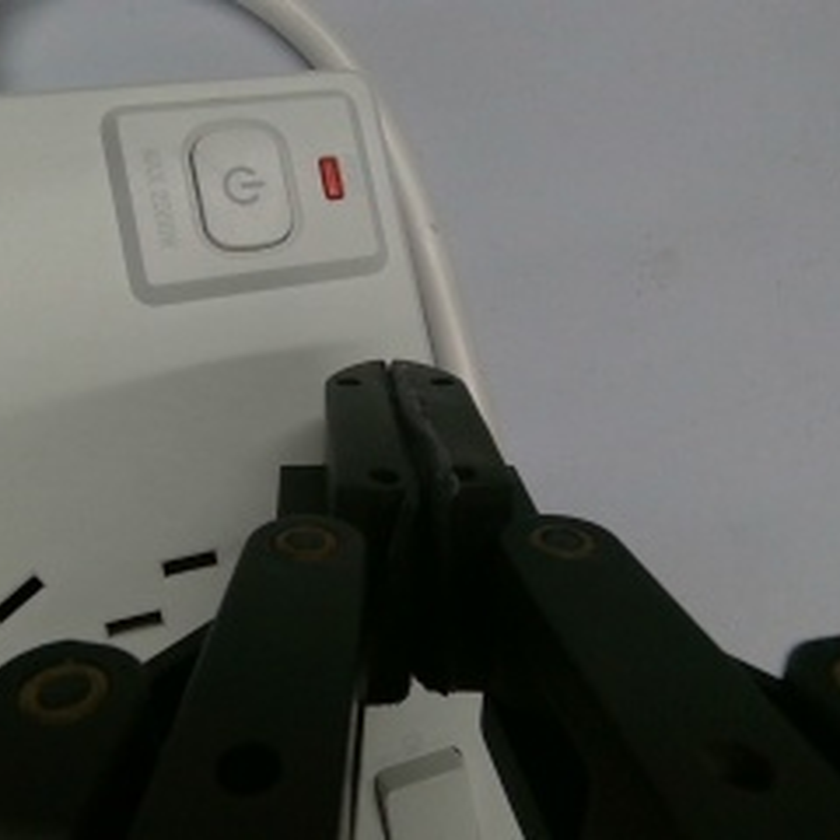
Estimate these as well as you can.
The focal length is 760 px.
If this photo were printed on thin paper and viewed from the printed side, on which side would the push switch be: right or left?
Answer: left
The push switch would fall on which page of a book spread, left or right, if the image is printed mirrored?
Answer: right
